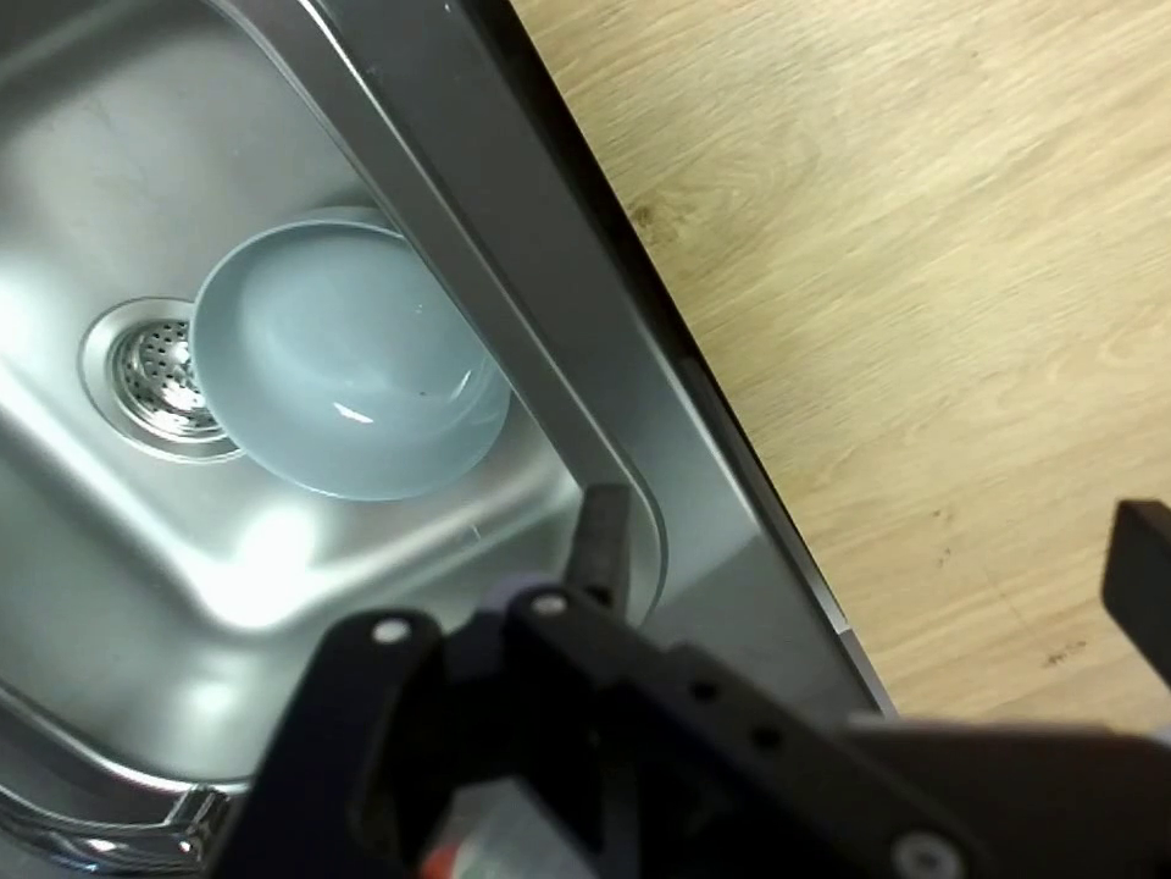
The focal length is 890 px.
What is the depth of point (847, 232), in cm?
48.3
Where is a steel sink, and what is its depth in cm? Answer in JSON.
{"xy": [31, 160], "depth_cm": 51.4}
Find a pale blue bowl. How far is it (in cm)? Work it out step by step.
Pixel: (353, 355)
Edge pixels: (245, 242), (432, 492)
Size in pixels = sqrt((432 - 245)^2 + (492 - 242)^2) = 312 px
Physical size ≈ 19.5 cm
Distance from the camera = focal length * physical size / size in pixels = 890 * 19.5 / 312 = 55.6 cm
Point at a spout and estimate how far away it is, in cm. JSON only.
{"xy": [31, 834], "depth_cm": 42.2}
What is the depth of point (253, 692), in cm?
68.4
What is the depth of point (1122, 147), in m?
0.47
